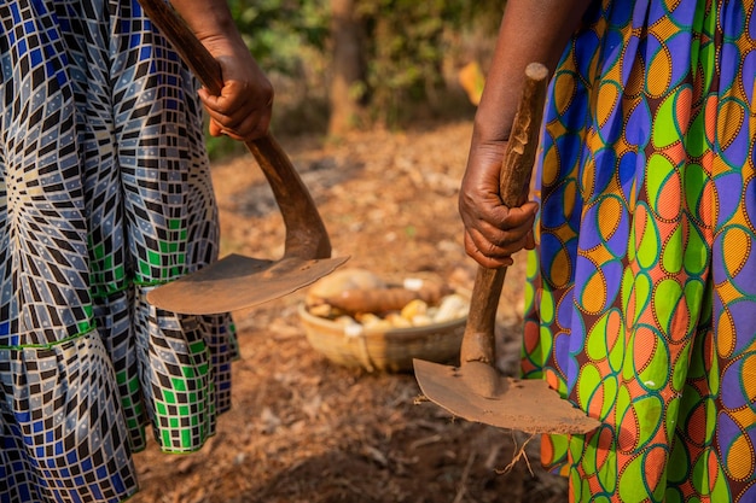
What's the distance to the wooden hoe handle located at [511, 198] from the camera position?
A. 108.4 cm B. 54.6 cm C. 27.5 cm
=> A.
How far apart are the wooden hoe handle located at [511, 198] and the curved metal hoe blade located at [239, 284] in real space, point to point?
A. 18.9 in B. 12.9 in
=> B.
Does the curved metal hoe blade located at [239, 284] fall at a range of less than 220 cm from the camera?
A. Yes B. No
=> A.
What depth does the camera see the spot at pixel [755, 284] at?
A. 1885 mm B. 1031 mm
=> B.
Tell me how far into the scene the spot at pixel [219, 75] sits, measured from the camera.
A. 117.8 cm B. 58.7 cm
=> A.
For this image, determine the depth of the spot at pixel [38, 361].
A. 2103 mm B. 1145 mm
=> B.
